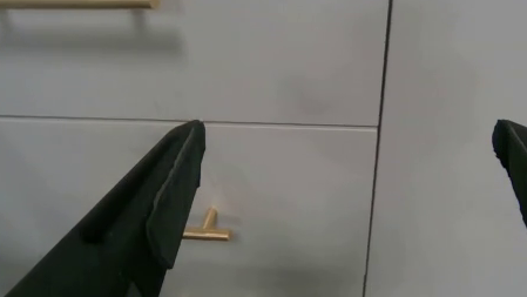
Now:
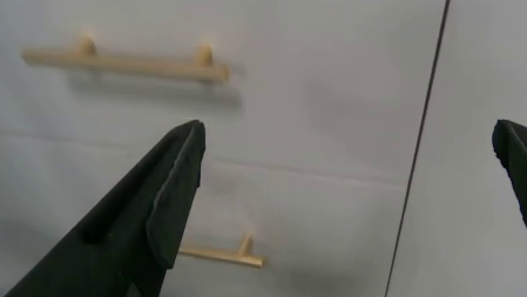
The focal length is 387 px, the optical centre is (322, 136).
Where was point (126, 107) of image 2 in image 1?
[49, 63]
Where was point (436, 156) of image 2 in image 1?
[403, 91]
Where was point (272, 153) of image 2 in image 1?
[225, 105]
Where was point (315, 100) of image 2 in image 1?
[263, 33]
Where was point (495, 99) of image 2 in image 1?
[460, 13]
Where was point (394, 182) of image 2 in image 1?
[362, 127]
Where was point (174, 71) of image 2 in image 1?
[92, 0]
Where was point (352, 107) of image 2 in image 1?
[305, 38]
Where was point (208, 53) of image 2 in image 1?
out of view
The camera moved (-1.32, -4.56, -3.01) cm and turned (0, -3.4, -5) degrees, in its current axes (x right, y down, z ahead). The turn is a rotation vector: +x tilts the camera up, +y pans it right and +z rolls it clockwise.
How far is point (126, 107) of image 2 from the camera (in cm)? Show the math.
In image 1: (49, 63)
Lens distortion: small
Corrected for the turn = (49, 63) rotated by (0, 3.4, 5) degrees = (89, 44)
Disparity in y = 44 - 107 = -63 px
Pixels from centre = 44 - 136 = -92 px
Depth = (focal length · move down - pixels from centre · move ahead) / disparity = (387 · (-4.56) - (-92) · (-3.01)) / (-63) = (-1764.72 - 276.92) / (-63) = -2041.64 / (-63) = 32.4 cm
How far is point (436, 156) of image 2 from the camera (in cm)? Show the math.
In image 1: (403, 91)
Lens distortion: small
Corrected for the turn = (403, 91) rotated by (0, 3.4, 5) degrees = (431, 99)
Disparity in y = 99 - 156 = -57 px
Pixels from centre = 99 - 136 = -37 px
Depth = (focal length · move down - pixels from centre · move ahead) / disparity = (387 · (-4.56) - (-37) · (-3.01)) / (-57) = (-1764.72 - 111.37) / (-57) = -1876.09 / (-57) = 32.9 cm
